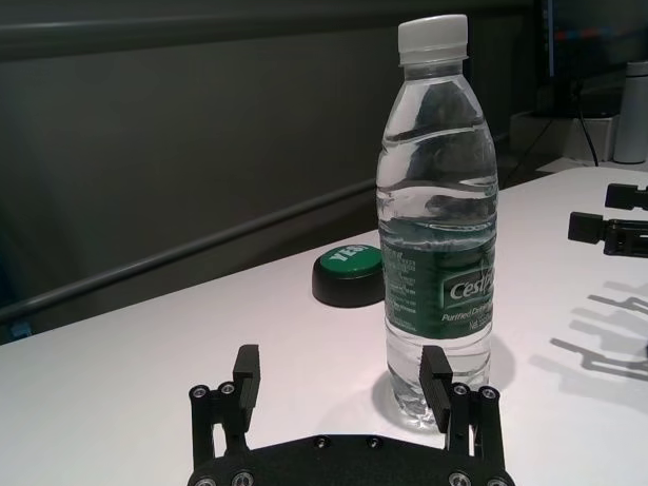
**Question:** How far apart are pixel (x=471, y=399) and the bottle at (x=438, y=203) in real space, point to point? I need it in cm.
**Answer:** 9.6 cm

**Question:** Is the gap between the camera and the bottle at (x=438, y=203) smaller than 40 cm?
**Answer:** Yep

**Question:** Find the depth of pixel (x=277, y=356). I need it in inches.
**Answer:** 13.6 in

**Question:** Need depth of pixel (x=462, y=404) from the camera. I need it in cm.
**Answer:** 13.7 cm

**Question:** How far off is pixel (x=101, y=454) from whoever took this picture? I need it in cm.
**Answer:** 27.1 cm

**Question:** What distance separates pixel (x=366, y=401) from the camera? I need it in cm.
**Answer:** 28.6 cm

